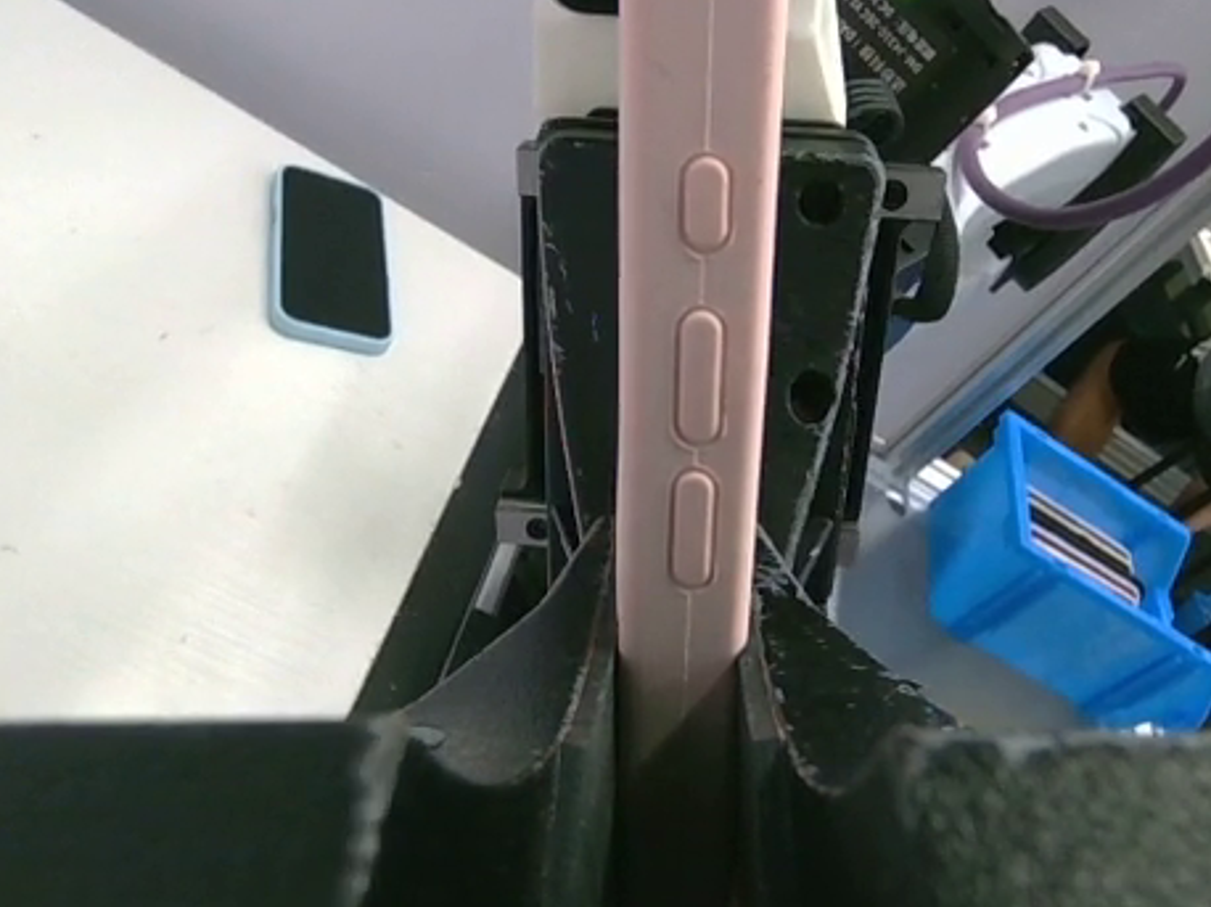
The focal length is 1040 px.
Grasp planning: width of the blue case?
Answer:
7.5 cm
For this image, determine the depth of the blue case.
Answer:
67.0 cm
